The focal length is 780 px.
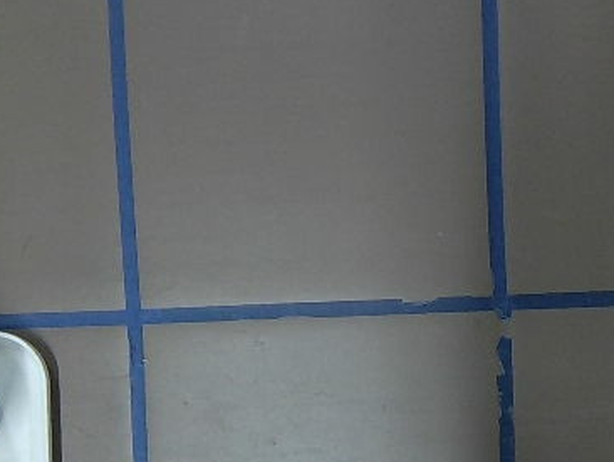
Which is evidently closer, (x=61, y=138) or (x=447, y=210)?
(x=447, y=210)

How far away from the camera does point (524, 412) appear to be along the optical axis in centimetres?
48.0

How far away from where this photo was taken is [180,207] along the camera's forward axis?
51.4 cm

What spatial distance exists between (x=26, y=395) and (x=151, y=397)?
0.272 ft

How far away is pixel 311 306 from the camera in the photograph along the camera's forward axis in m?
0.500

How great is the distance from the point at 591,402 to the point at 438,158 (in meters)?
0.182

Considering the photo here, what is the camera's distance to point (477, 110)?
0.493 metres

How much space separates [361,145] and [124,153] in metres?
0.154

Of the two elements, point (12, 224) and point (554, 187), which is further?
point (12, 224)

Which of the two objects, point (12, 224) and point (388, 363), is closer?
point (388, 363)

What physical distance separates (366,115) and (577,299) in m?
0.178

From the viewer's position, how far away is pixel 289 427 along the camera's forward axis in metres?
0.498

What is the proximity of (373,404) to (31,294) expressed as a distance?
236 millimetres

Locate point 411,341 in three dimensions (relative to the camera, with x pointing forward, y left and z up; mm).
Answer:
(491, -67, -71)

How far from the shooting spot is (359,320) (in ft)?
1.627

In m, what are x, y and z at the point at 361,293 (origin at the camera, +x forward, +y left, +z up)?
(0.497, -0.035, -0.040)

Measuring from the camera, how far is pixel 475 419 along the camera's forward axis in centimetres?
48.4

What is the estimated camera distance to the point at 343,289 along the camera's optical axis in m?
0.498

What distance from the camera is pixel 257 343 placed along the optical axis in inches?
19.81

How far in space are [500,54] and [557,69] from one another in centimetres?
3.7

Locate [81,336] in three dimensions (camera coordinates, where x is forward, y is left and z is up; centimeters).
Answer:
(51.8, 14.8, -7.0)
